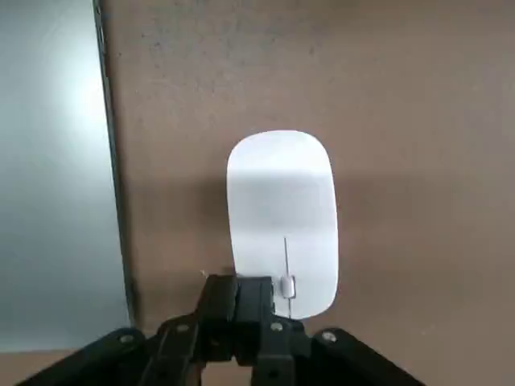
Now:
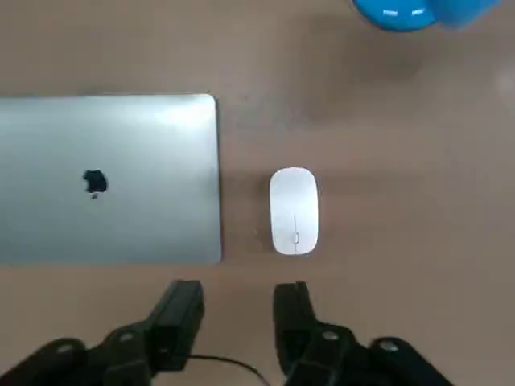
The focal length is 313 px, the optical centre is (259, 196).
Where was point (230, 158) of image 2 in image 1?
[141, 115]
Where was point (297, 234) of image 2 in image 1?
[292, 279]
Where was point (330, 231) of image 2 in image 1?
[361, 268]
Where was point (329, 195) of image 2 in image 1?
[358, 191]
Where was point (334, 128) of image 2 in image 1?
[364, 44]
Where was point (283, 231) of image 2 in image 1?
[262, 273]
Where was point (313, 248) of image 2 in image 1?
[327, 307]
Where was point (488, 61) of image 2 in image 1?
out of view
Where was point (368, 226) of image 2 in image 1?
[440, 255]
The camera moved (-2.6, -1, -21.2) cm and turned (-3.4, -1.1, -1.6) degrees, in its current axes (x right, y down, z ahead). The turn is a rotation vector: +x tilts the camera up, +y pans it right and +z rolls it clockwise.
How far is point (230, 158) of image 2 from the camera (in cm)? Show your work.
Same point in image 1: (141, 115)
Lens distortion: small
Without the rotation = (141, 115) rotated by (3.4, 1.1, 1.6) degrees = (148, 92)
Parallax in x = 148 - 230 = -82 px
Pixels from centre = 148 - 259 = -111 px
Depth = (focal length * move right - pixels from centre * move ahead) / parallax = (313 * (-2.6) - (-111) * (-21.2)) / (-82) = (-813.8 - 2353.2) / (-82) = -3167 / (-82) = 38.6 cm
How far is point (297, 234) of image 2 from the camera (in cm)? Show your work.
Same point in image 1: (292, 279)
Lens distortion: small
Without the rotation = (292, 279) rotated by (3.4, 1.1, 1.6) degrees = (296, 261)
Parallax in y = 261 - 234 = 27 px
Pixels from centre = 261 - 196 = 65 px
Depth = (focal length * move down - pixels from centre * move ahead) / parallax = (313 * (-1) - 65 * (-21.2)) / 27 = (-313 - (-1378)) / 27 = 1065 / 27 = 39.4 cm
